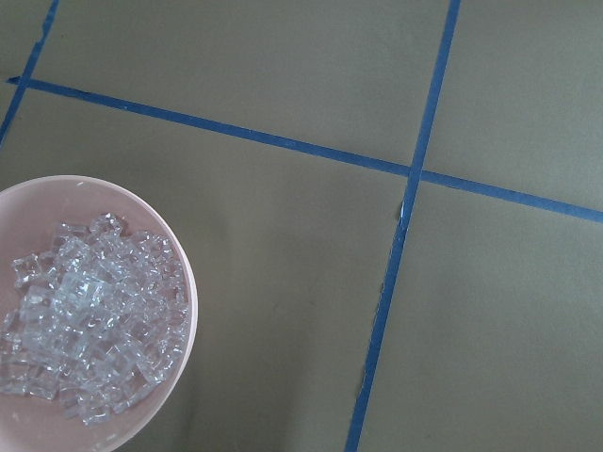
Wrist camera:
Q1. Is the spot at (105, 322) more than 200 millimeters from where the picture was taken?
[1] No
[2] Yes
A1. [2] Yes

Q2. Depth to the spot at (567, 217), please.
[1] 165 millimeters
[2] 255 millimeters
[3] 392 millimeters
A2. [3] 392 millimeters

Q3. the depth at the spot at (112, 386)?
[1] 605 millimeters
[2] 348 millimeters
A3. [2] 348 millimeters

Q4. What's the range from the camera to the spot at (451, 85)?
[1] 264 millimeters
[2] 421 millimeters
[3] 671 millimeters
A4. [2] 421 millimeters

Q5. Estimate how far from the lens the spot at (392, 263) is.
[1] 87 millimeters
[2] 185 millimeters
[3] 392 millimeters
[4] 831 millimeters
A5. [3] 392 millimeters

